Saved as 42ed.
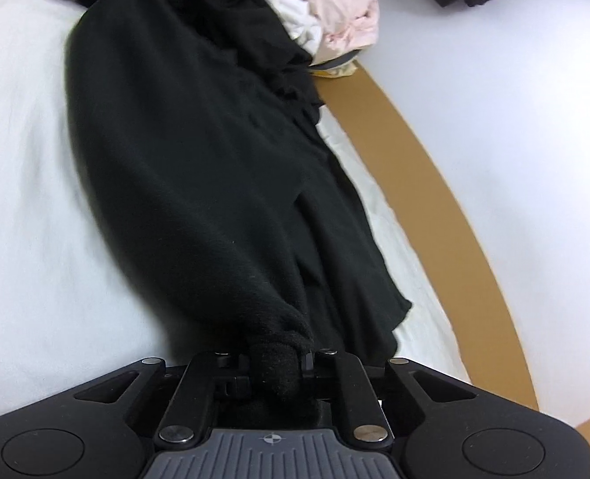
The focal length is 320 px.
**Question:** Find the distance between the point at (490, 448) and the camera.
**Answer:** around 4.4 centimetres

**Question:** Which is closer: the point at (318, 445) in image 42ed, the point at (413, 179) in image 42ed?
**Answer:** the point at (318, 445) in image 42ed

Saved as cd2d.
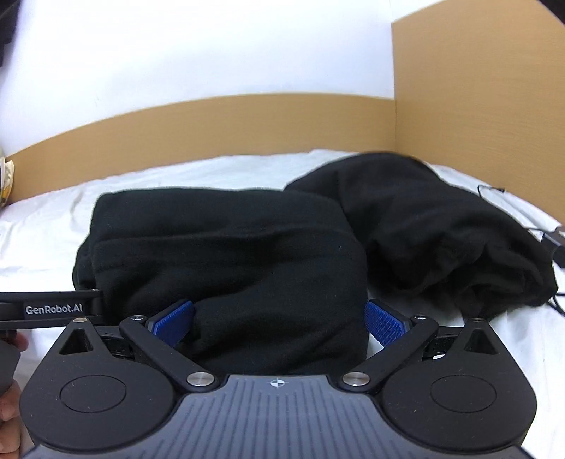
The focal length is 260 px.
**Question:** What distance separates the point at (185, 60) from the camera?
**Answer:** around 60.6 centimetres

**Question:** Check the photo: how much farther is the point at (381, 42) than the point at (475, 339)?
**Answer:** around 62.4 centimetres

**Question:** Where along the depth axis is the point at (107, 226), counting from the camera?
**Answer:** around 12.4 centimetres

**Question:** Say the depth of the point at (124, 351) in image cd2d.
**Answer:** around 8.1 centimetres

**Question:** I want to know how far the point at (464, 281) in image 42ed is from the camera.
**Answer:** around 85.9 centimetres

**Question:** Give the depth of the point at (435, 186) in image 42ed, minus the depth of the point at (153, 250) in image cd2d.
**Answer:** 72.9 centimetres

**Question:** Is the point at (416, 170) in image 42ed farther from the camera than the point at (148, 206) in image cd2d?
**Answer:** yes

